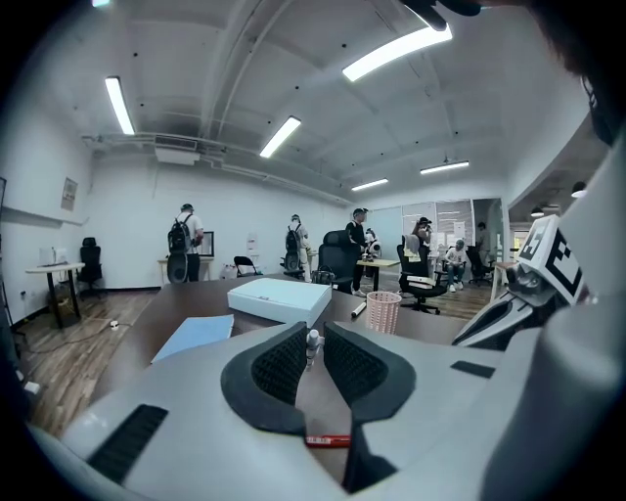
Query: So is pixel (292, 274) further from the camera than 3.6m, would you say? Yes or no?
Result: no
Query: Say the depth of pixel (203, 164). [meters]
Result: around 2.84m
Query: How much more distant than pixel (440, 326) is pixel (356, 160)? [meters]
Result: around 3.83m
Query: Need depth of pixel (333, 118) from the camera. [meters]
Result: around 2.55m
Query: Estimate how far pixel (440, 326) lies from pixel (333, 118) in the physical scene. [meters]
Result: around 3.79m
